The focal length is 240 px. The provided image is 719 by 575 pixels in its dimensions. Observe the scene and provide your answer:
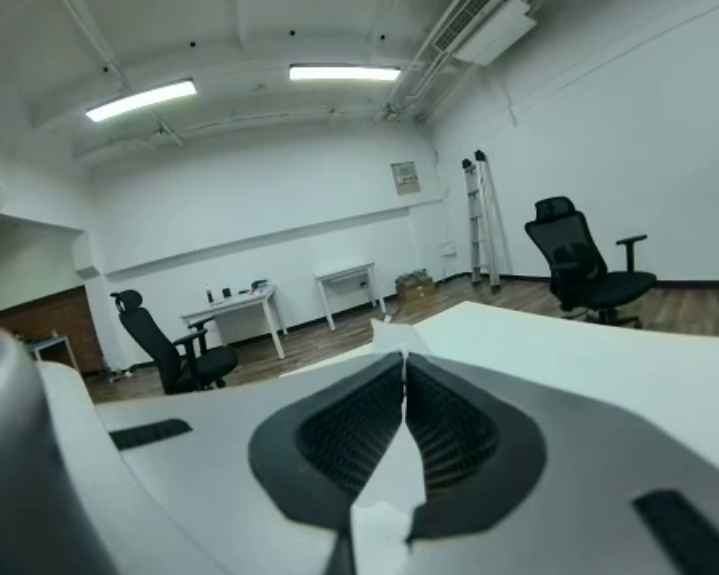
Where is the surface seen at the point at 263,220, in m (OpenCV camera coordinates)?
(-1.355, -0.887, 3.238)

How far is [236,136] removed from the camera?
2.955m

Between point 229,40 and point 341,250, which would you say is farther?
point 341,250

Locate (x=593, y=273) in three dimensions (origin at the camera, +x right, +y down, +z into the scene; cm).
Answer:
(163.2, -2.4, 123.7)

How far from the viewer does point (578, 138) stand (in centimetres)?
140.7

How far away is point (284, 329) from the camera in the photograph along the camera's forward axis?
3.510 m

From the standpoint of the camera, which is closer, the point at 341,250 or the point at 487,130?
the point at 487,130

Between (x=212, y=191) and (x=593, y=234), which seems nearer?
(x=593, y=234)

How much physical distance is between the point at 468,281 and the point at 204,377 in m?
3.534

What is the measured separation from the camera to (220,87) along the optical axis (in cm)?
216.3

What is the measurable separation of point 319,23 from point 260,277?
3.193m

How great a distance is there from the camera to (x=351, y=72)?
1848 millimetres

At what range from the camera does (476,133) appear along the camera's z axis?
259.8 cm

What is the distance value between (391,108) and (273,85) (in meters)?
1.636

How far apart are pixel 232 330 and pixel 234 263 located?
3.057 ft

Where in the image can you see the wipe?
(391, 471)

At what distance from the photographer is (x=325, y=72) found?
180.2cm

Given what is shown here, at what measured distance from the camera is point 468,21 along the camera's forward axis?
1.216m
